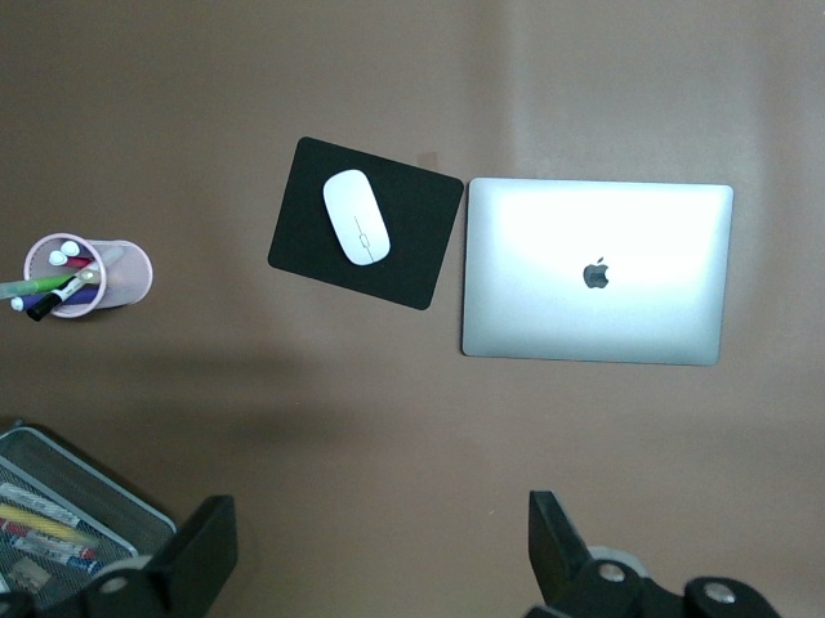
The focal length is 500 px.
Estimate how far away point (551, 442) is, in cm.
61.6
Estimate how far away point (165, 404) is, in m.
0.645
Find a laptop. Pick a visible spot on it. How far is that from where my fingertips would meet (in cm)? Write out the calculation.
Where the fingertips would meet: pixel (385, 503), depth ≈ 16.4 cm
Laptop: pixel (585, 271), depth ≈ 58.6 cm
Ahead = object depth - fingertip depth = 58.6 - 16.4 = 42.2 cm
Right of the fingertips ≈ 20.9 cm
Down from the fingertips ≈ -11.3 cm
Distance = √(ahead² + right² + down²) = √(42.2² + 20.9² + (-11.3)²) = 48.4 cm
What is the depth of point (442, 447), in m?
0.626
